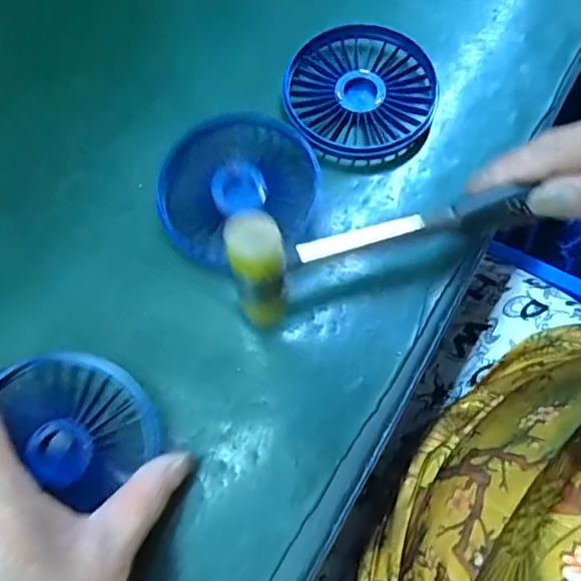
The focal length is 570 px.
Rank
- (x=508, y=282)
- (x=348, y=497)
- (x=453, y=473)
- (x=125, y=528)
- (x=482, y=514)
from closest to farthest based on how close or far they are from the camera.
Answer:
(x=125, y=528)
(x=348, y=497)
(x=482, y=514)
(x=453, y=473)
(x=508, y=282)

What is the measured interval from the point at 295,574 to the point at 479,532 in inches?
3.94

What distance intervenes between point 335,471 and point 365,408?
33mm

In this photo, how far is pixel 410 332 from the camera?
288 millimetres

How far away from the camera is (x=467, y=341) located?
509 mm

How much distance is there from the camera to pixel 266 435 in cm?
27.5

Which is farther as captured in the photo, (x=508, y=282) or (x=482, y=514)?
(x=508, y=282)

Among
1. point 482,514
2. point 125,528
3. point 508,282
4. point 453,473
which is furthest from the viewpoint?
point 508,282

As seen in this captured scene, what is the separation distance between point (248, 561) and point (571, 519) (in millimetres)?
137

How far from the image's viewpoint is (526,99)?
0.33m

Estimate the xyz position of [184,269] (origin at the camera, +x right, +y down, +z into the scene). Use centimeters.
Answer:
(-5.5, -1.1, 29.6)

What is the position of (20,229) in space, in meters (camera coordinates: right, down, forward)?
(-0.148, -0.033, 0.311)

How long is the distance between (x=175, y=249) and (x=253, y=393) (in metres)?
0.09

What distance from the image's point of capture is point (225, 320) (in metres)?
0.29

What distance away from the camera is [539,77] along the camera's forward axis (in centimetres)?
33.6

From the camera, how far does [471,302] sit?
0.53 m

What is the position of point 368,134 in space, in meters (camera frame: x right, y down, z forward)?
(0.045, -0.091, 0.329)

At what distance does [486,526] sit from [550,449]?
5.2 centimetres

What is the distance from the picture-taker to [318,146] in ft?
1.04

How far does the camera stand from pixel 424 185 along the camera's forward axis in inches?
12.33

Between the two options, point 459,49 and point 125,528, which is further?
point 459,49

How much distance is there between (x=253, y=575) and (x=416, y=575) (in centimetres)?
10.6

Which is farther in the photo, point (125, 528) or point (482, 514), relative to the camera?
point (482, 514)
